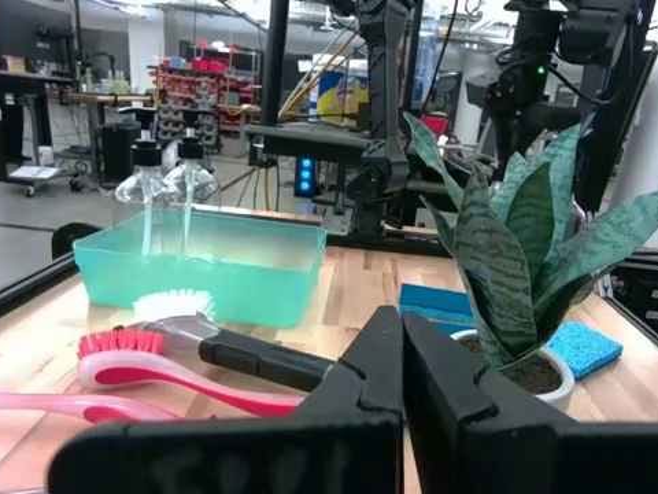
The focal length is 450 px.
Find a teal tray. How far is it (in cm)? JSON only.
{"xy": [273, 251], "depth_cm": 61.9}
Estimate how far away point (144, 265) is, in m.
0.463
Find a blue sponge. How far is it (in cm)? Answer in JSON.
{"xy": [587, 350], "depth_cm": 48.2}
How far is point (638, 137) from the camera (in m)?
3.610
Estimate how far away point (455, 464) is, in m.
0.065
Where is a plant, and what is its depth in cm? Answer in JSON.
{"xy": [529, 265], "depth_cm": 30.0}
